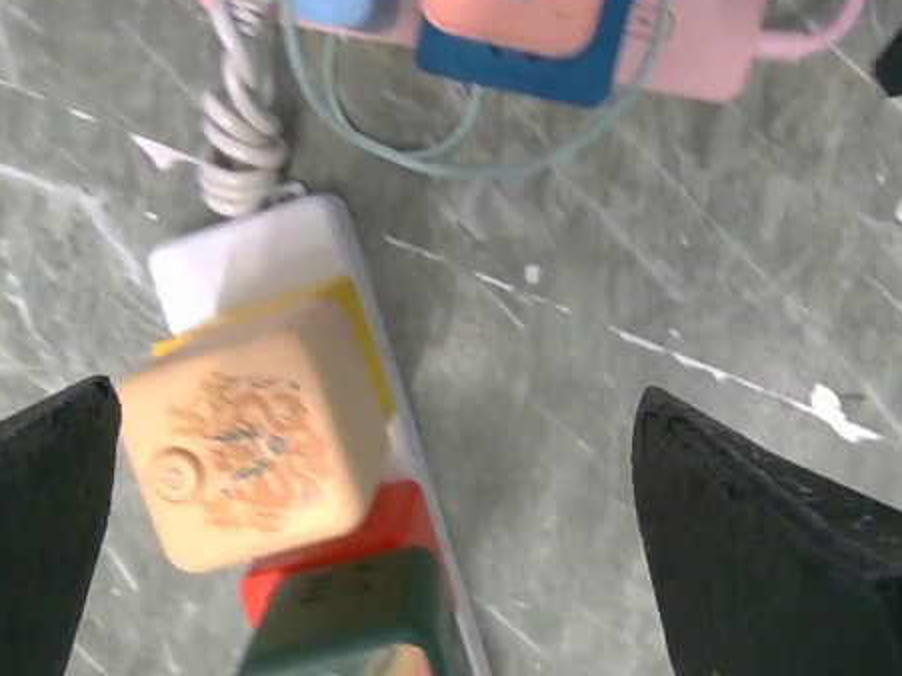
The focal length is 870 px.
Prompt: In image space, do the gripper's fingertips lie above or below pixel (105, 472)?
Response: Above

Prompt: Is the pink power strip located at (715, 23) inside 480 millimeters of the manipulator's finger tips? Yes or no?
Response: Yes

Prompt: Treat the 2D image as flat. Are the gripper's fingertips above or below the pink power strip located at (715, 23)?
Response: Below

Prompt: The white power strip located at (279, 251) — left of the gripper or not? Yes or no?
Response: Yes

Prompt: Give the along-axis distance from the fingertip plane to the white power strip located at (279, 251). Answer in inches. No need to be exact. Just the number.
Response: 6

